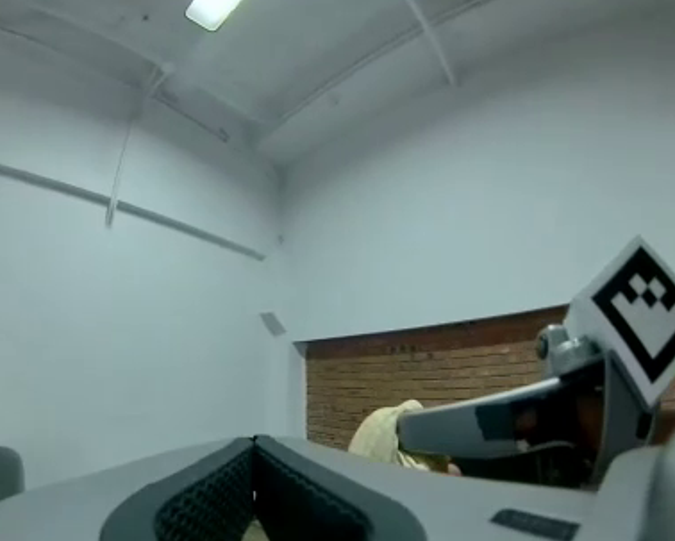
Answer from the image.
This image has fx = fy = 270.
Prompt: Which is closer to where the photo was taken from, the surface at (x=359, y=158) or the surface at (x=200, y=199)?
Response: The surface at (x=200, y=199).

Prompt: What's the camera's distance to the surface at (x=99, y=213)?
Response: 1.1 m.

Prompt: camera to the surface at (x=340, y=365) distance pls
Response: 1.8 m.

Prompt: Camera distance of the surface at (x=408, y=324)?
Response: 1.6 m.

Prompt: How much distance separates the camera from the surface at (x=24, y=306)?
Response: 0.7 m.

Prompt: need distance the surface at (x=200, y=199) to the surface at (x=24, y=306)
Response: 1.3 m.

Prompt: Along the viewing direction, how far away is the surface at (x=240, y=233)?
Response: 1.9 m.

